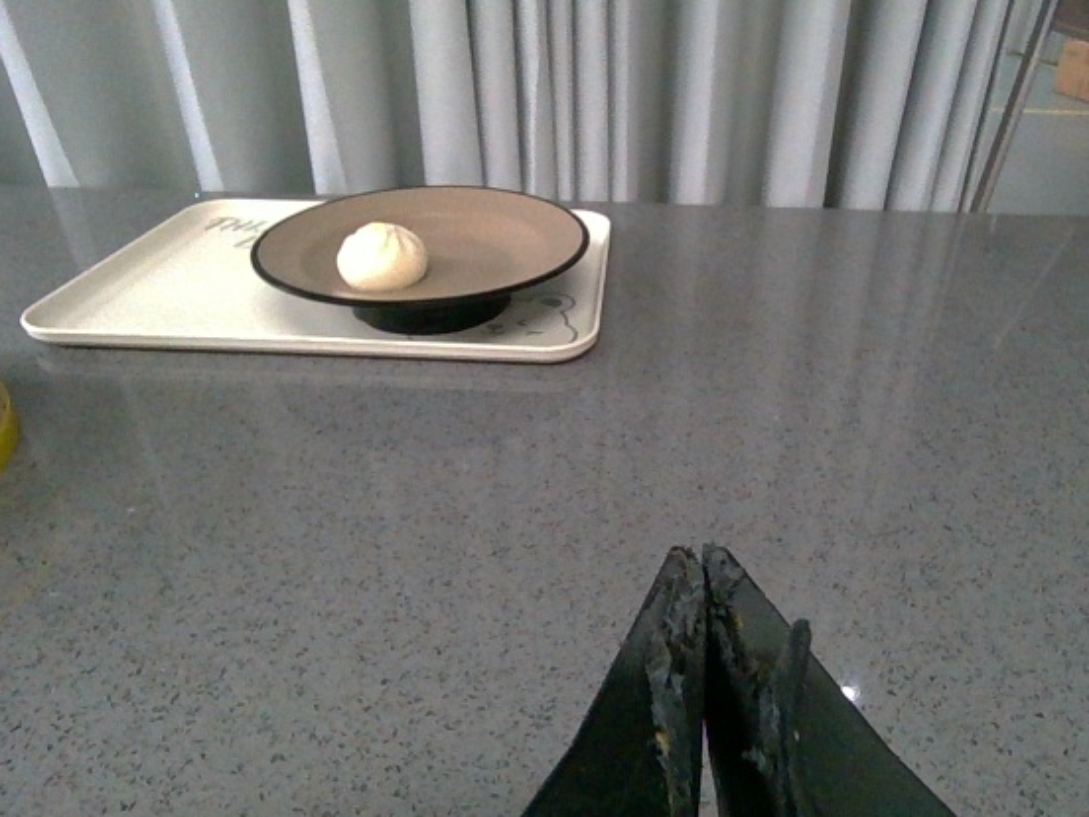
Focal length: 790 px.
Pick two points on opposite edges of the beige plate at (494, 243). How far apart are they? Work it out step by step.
Physical span ≈ 22.4 cm
Edge pixels: (253, 247), (586, 247)
Apparent span = 586 - 253 = 333 px
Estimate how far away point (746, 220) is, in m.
0.760
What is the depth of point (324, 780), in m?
0.253
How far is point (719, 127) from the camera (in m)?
0.756
